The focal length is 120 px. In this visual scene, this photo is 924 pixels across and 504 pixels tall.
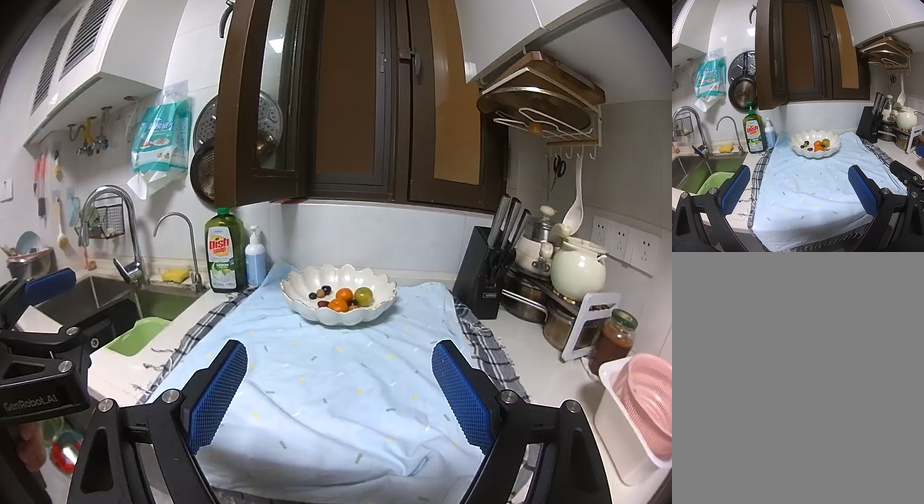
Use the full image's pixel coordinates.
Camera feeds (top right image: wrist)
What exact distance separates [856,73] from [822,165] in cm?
73.8

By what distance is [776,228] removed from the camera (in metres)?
0.23

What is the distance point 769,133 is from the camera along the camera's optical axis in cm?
67.6

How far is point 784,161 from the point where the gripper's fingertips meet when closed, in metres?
0.45

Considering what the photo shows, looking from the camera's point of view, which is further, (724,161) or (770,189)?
(724,161)

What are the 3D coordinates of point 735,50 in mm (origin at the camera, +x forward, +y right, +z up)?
(566, -392, 477)

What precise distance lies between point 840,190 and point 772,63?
0.54 metres

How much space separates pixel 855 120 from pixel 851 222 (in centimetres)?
72.3

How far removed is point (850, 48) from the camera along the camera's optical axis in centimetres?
72.8

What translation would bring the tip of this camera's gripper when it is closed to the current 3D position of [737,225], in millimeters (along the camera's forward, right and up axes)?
(91, -178, -243)

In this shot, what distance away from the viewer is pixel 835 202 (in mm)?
301

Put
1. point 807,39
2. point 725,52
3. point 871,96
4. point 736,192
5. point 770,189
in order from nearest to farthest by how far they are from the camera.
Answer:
point 736,192
point 770,189
point 725,52
point 807,39
point 871,96

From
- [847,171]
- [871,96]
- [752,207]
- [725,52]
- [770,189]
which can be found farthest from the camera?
[871,96]

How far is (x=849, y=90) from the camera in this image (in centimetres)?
80.9

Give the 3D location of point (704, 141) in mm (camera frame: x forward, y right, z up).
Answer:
(604, -619, -97)

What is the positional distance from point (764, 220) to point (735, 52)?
85.3 cm

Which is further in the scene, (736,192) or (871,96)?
(871,96)

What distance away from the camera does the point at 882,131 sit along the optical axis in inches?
26.14

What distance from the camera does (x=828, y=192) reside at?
349mm

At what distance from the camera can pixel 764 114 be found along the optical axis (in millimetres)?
714

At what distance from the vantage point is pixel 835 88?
792 millimetres

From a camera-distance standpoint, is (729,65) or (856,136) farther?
(856,136)

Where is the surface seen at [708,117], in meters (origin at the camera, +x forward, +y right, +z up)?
(0.659, -0.621, 0.070)

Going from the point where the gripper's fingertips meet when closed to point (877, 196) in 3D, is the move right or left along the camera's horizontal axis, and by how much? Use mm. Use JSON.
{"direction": "right", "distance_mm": 54}

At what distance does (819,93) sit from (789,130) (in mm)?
363

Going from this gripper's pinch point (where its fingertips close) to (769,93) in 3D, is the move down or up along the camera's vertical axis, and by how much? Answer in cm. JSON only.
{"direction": "up", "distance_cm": 16.0}

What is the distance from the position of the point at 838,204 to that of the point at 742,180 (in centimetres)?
32.4
